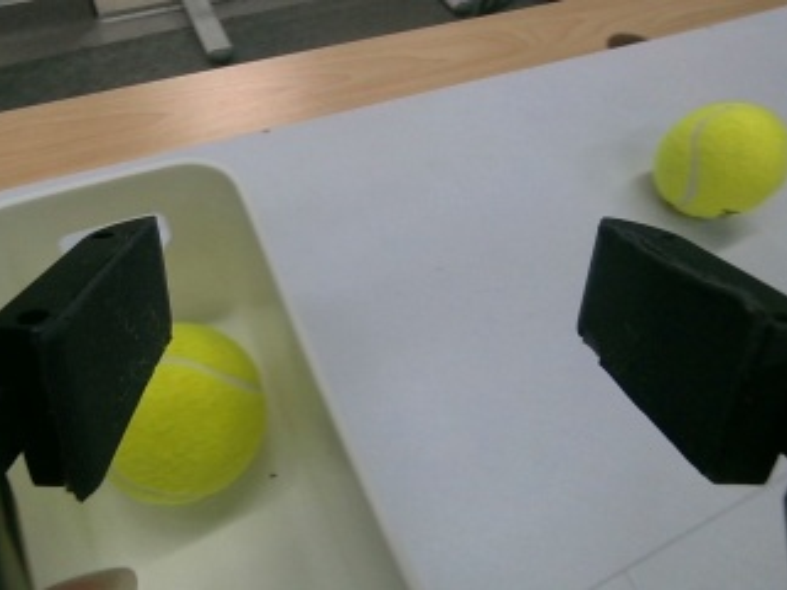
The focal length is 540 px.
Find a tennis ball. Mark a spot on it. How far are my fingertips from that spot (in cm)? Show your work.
Where the fingertips would meet: pixel (365, 271), depth: about 10.8 cm
Tennis ball: pixel (724, 161), depth: about 28.8 cm
Forward = object depth - fingertip depth = 28.8 - 10.8 = 18.0 cm
Right of the fingertips: about 20.3 cm
Down from the fingertips: about -6.8 cm
Straight-line distance = sqrt(forward^2 + right^2 + down^2) = sqrt(18.0^2 + 20.3^2 + (-6.8)^2) = 28.0 cm
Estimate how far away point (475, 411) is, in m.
0.252
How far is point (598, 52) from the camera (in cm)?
42.8
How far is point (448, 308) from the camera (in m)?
0.283
